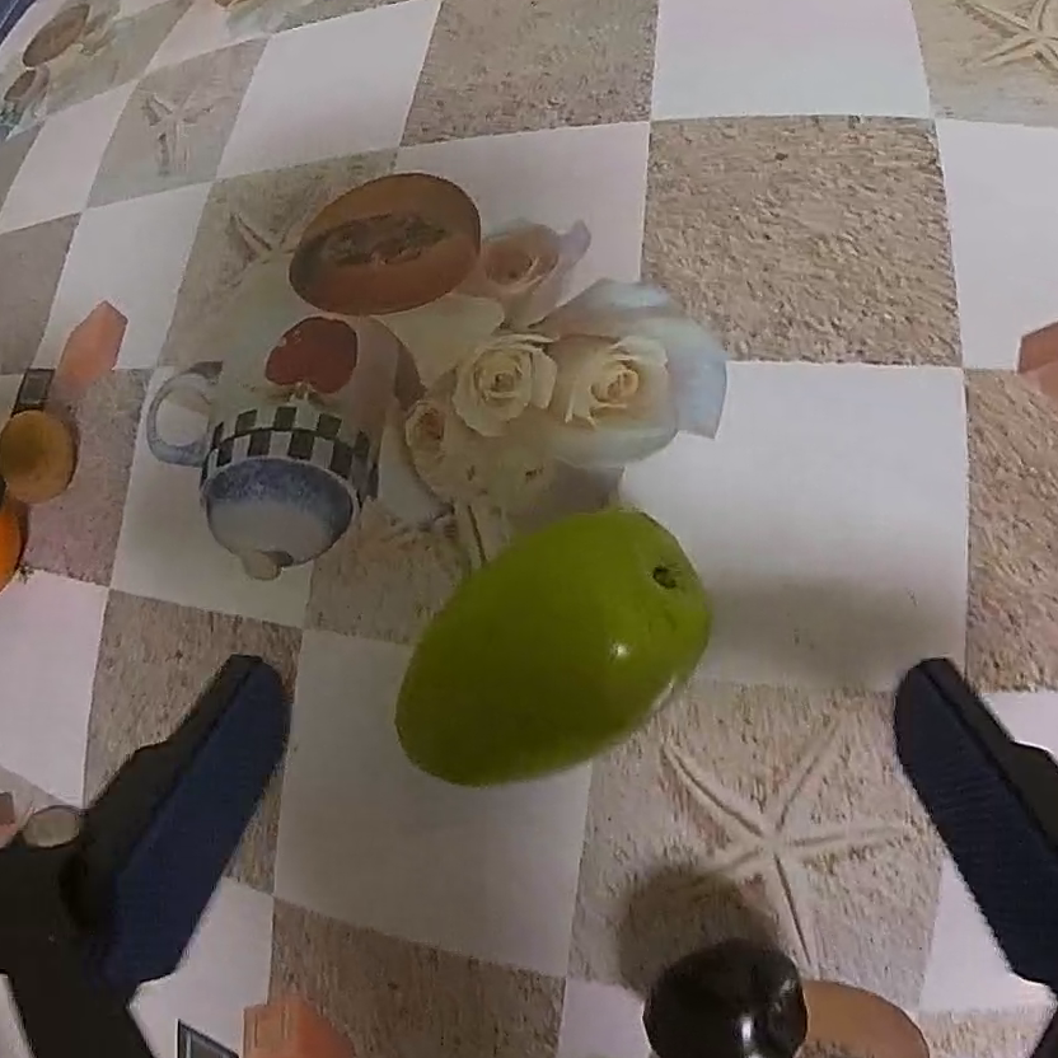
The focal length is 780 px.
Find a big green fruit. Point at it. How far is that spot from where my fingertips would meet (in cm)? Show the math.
Where the fingertips would meet: at (590, 664), depth ≈ 12.9 cm
Big green fruit: at (552, 646), depth ≈ 11.2 cm
Ahead = object depth − fingertip depth = 11.2 − 12.9 = -1.7 cm
Right of the fingertips ≈ -0.6 cm
Down from the fingertips ≈ -0.8 cm
Total distance = √(ahead² + right² + down²) = √((-1.7)² + (-0.6)² + (-0.8)²) = 2.0 cm
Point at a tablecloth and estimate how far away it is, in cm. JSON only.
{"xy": [790, 237], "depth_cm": 15.7}
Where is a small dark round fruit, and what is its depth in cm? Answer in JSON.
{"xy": [725, 995], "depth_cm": 10.0}
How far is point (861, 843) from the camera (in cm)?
12.0
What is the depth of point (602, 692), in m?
0.111
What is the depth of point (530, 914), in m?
0.130
